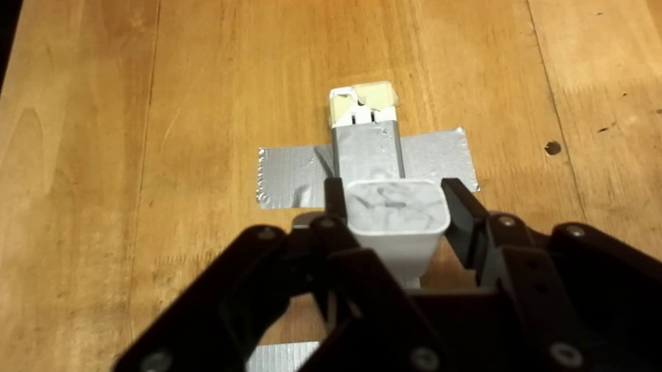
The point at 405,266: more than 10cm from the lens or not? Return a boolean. True
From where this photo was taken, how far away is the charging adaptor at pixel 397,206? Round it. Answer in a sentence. Along the camera's viewing axis, the charging adaptor at pixel 397,206 is 15cm out.
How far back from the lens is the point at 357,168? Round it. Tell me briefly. The depth of the point at 357,168 is 25cm.
